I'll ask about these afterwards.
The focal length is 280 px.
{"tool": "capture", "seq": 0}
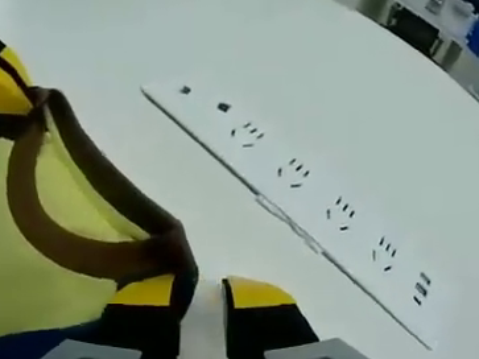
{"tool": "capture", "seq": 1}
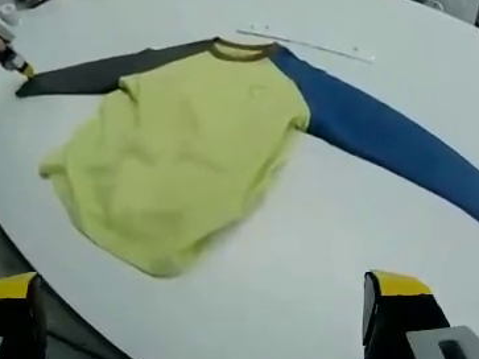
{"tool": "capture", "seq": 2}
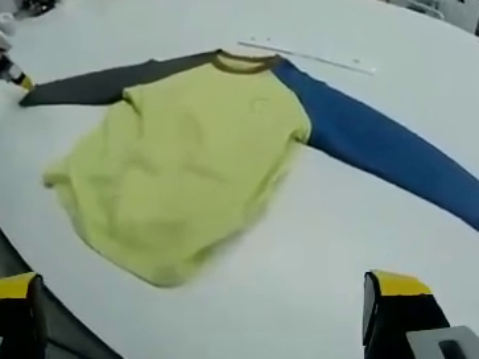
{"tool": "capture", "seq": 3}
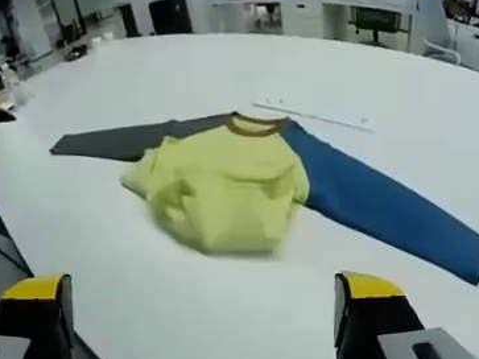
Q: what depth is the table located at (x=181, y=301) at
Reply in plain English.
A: Its depth is about 31.2 centimetres.
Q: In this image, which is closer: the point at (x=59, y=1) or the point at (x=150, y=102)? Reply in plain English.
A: The point at (x=150, y=102), it seems.
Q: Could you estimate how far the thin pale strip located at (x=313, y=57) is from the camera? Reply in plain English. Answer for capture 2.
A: I'd say 51.3 centimetres.
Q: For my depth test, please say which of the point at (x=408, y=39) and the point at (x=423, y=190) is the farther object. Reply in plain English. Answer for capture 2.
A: The point at (x=408, y=39) is deeper.
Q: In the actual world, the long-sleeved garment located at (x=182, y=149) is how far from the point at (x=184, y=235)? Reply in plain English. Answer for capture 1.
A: 11.8 centimetres or so.
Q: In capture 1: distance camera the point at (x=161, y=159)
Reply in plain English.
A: Around 34.1 centimetres.
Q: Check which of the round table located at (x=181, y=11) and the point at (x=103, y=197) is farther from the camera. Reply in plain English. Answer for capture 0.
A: The round table located at (x=181, y=11) is more distant.
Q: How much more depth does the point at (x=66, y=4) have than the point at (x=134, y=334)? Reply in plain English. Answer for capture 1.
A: I'd say 70.3 centimetres.
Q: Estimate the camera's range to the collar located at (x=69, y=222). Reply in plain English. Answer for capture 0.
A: Looks like 12.3 centimetres.
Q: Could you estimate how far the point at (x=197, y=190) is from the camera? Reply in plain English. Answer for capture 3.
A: Close to 37.3 centimetres.
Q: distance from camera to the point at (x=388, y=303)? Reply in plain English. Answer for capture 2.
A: It's about 8.0 centimetres away.
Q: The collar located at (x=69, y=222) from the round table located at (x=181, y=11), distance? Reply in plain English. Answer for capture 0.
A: 31.3 centimetres
